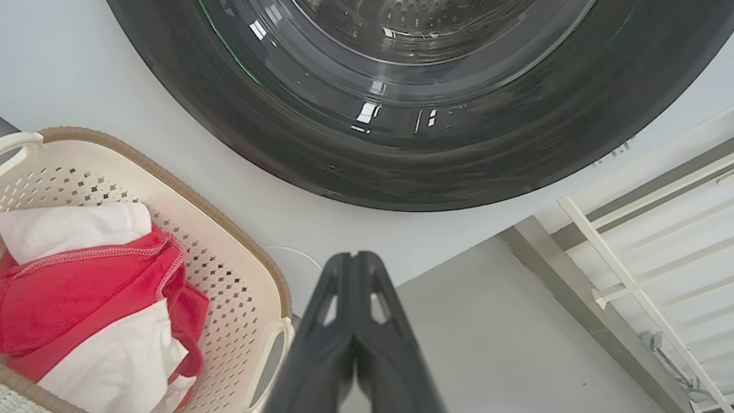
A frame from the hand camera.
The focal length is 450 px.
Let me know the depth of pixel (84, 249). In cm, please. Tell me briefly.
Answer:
Maybe 40.2 centimeters.
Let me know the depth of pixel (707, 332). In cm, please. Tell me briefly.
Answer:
Maybe 171.2 centimeters.
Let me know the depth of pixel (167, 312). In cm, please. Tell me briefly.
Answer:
Maybe 42.4 centimeters.
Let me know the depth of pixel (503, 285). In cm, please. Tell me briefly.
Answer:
Maybe 131.0 centimeters.
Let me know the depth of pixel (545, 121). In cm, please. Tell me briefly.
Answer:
Maybe 39.1 centimeters.
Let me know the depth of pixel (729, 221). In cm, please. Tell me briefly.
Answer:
Maybe 144.0 centimeters.
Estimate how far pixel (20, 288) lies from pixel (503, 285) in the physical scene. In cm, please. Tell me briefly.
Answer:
Looks like 118.3 centimeters.
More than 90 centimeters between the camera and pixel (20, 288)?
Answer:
nope
